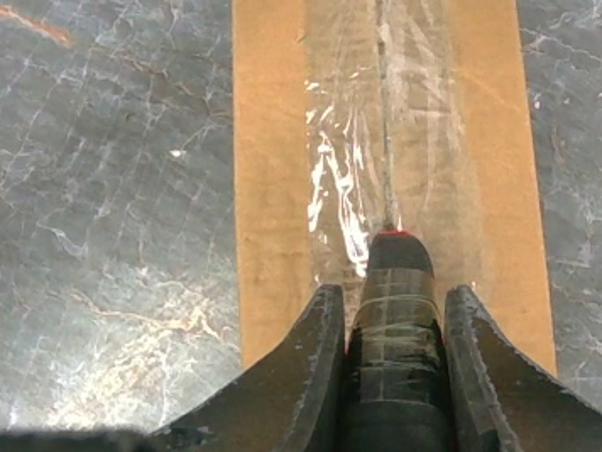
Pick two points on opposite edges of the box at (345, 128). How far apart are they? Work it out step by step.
Physical size ≈ 9.6 cm
Endpoints: (234, 133), (528, 121)
Apparent size = √((528 - 234)² + (133 - 121)²) = 294 px
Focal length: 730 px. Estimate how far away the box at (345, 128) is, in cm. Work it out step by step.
Depth = focal length · physical size / apparent size = 730 · 9.6 / 294 = 23.8 cm
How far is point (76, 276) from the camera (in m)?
0.336
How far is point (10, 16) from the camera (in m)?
0.362
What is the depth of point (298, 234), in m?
0.228
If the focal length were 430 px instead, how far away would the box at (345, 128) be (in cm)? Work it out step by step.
Depth = focal length · physical size / apparent size = 430 · 9.6 / 294 = 14.0 cm
